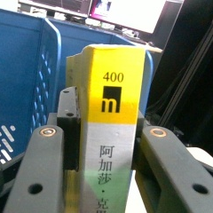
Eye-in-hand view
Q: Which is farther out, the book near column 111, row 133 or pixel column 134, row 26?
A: Pixel column 134, row 26.
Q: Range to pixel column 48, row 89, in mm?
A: Roughly 155 mm.
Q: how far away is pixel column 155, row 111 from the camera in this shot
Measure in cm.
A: Roughly 186.6 cm.
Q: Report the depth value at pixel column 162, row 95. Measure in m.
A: Roughly 1.790 m.
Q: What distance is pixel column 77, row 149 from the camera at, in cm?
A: Roughly 8.7 cm.
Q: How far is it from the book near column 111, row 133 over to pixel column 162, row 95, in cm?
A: Roughly 178.6 cm.
